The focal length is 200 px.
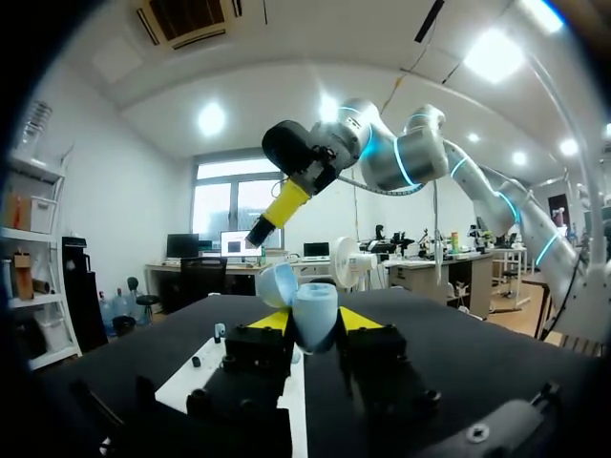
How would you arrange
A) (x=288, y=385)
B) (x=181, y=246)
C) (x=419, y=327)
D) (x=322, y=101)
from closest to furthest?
(x=288, y=385), (x=419, y=327), (x=322, y=101), (x=181, y=246)

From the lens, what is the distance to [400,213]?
2.784 m

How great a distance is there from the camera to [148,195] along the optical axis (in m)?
1.961

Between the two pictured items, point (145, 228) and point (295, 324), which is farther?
point (145, 228)

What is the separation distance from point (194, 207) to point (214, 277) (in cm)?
200.5

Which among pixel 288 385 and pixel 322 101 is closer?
pixel 288 385

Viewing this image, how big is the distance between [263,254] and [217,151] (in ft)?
6.011

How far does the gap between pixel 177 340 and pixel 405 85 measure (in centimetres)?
229.8

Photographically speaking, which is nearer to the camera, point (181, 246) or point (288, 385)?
point (288, 385)

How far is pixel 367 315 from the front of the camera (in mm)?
413

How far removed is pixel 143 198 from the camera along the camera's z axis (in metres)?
1.865

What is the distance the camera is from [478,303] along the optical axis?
134.5cm

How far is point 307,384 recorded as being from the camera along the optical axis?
0.180 meters

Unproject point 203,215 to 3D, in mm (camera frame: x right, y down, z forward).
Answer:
(-1794, -293, 2902)

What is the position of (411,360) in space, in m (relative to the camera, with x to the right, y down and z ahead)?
(0.128, 0.167, 0.203)

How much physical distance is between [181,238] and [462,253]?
3.205 m

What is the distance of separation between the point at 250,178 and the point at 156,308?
2.379 m

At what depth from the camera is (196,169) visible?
9.648ft

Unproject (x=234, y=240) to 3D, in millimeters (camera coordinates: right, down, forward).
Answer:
(-928, 89, 2201)

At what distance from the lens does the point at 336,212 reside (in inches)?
111.72

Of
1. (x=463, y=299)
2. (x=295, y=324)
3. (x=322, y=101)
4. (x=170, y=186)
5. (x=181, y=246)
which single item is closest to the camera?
(x=295, y=324)

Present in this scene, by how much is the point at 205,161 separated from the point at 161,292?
7.173 ft

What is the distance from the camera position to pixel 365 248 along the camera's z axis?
1.736m
